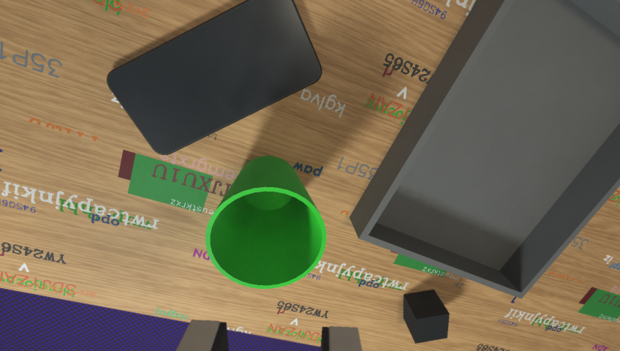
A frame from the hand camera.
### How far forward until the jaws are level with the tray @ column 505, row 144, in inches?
8.7 inches

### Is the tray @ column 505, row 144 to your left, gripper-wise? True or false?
False

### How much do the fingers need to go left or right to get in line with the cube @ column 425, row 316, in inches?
Right by 5.1 inches

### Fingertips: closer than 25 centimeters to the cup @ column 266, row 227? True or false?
True

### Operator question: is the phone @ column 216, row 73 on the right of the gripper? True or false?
False

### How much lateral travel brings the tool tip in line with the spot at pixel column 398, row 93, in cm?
Right by 8.4 centimeters

